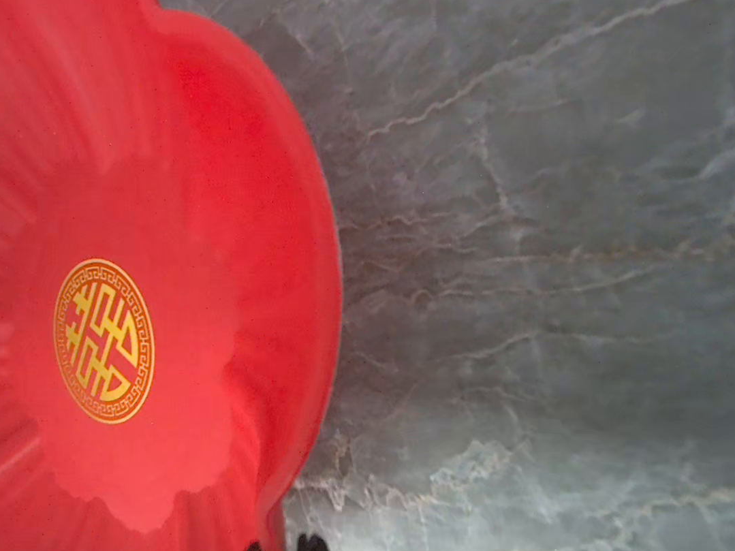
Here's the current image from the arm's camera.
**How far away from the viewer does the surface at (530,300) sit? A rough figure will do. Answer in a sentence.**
The surface at (530,300) has a depth from the camera of 114mm.

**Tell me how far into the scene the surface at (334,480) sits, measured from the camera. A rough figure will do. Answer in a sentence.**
The surface at (334,480) is at a depth of 132mm.

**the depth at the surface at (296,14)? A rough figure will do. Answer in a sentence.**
The surface at (296,14) appears at a camera distance of 131mm.

